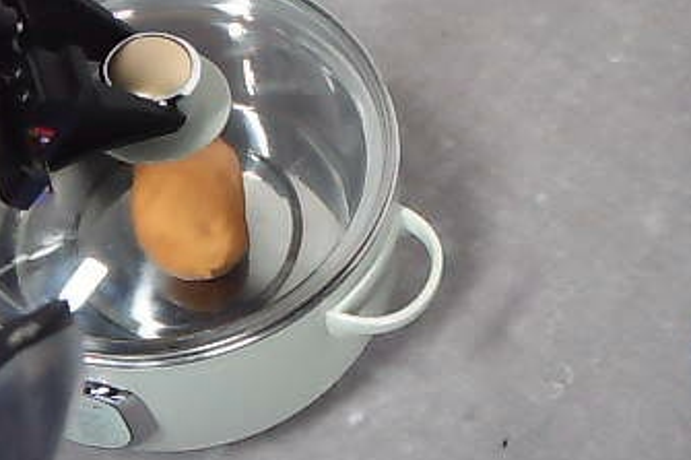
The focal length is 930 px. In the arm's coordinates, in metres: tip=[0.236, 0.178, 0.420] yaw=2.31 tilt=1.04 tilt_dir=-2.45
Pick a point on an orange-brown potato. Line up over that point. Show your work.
Orange-brown potato: at (190, 205)
Spot straight below the gripper: below the picture
Offset right in the picture ≈ -0.079 m
Offset up in the picture ≈ 0.214 m
Picture right, in the arm's axes = (cos(yaw), sin(yaw)) = (cos(2.31), sin(2.31)) = (-0.674, 0.739)
Picture up, in the arm's axes = (-sin(yaw), cos(yaw)) = (-0.739, -0.674)
Move = offset right × picture right + offset up × picture up = -0.079 × (-0.674, 0.739) + 0.214 × (-0.739, -0.674) = (-0.105, -0.203) m
Target = tip + move = (0.236, 0.178) + (-0.105, -0.203) = (0.131, -0.025) m
Distance to move = √((-0.105)² + (-0.203)²) = 0.229 m
Lined up before the move (within 0.02 m)? 0.229 ≥ 0.02, so no
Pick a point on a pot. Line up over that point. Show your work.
Pot: at (194, 366)
Spot straight below the gripper: below the picture
Offset right in the picture ≈ -0.061 m
Offset up in the picture ≈ 0.114 m
Picture right, in the arm's axes = (cos(yaw), sin(yaw)) = (cos(2.31), sin(2.31)) = (-0.674, 0.739)
Picture up, in the arm's axes = (-sin(yaw), cos(yaw)) = (-0.739, -0.674)
Move = offset right × picture right + offset up × picture up = -0.061 × (-0.674, 0.739) + 0.114 × (-0.739, -0.674) = (-0.043, -0.122) m
Target = tip + move = (0.236, 0.178) + (-0.043, -0.122) = (0.193, 0.056) m
Distance to move = √((-0.043)² + (-0.122)²) = 0.129 m
Lined up before the move (within 0.02 m)? 0.129 ≥ 0.02, so no
